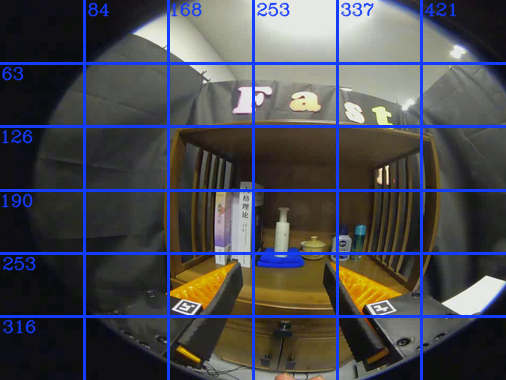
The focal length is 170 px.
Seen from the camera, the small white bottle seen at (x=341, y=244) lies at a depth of 45.4 centimeters.
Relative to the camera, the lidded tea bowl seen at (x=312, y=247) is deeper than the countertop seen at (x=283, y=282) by 12.9 centimeters.
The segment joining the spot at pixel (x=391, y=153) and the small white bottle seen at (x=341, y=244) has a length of 34.1 centimeters.
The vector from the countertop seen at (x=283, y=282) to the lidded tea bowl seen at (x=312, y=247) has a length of 17.8 centimeters.
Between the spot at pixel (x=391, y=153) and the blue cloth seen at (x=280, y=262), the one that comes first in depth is the spot at pixel (x=391, y=153).
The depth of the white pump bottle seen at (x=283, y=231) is 49.6 centimeters.
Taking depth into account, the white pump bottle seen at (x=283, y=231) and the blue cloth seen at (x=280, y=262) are 10.7 centimeters apart.
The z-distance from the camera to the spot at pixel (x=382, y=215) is 41.6 centimeters.
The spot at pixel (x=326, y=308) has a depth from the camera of 22.0 centimeters.
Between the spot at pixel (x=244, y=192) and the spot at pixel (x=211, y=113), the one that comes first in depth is the spot at pixel (x=244, y=192).
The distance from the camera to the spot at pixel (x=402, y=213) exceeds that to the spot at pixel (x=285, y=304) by 7.0 centimeters.
